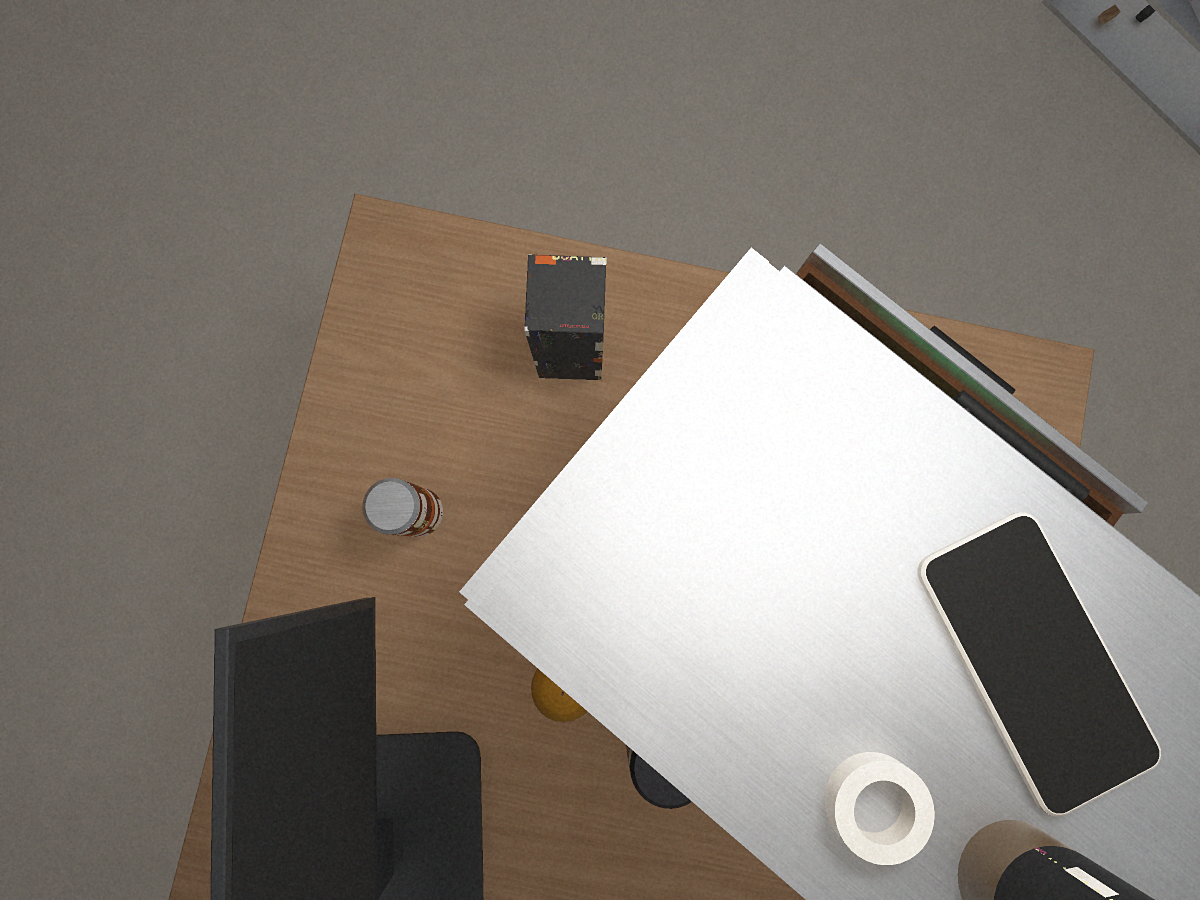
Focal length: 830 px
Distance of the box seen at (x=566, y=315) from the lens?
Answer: 725 mm
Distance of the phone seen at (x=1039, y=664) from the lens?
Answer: 449 mm
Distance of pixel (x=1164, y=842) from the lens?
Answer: 447 mm
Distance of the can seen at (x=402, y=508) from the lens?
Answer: 770 mm
